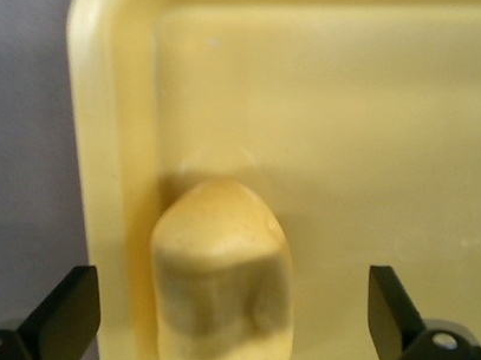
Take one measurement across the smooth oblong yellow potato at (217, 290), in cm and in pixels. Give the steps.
Actual size ≈ 5.3 cm
Endpoints: (155, 294), (292, 286)
Size in pixels = √((292 − 155)² + (294 − 286)²) = 137 px
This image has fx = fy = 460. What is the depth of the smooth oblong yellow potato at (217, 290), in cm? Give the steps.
Distance from the camera = focal length × actual size ÷ size in pixels = 460 × 5.3 ÷ 137 = 17.8 cm
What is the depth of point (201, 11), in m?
0.190
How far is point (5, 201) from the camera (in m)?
0.196
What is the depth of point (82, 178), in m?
0.179
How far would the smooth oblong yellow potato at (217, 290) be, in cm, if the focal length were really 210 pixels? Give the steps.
Distance from the camera = focal length × actual size ÷ size in pixels = 210 × 5.3 ÷ 137 = 8.1 cm
